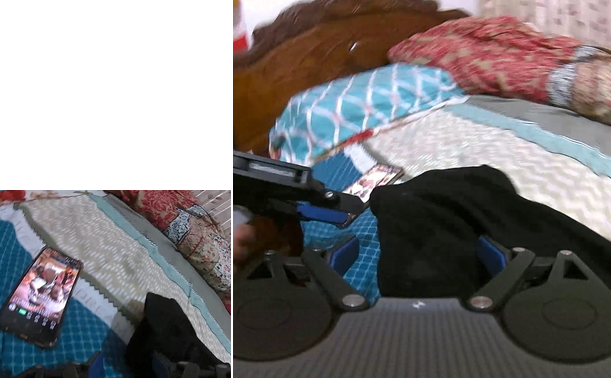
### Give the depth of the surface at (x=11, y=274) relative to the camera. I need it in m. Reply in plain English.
It's about 0.208m away.

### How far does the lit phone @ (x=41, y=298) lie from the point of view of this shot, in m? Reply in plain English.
Maybe 0.211m.

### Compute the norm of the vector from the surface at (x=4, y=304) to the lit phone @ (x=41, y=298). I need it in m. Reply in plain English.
I get 0.051m.

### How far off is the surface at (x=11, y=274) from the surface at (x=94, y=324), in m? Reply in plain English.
Roughly 0.136m in a straight line.

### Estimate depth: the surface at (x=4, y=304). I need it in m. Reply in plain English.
0.176m, roughly.

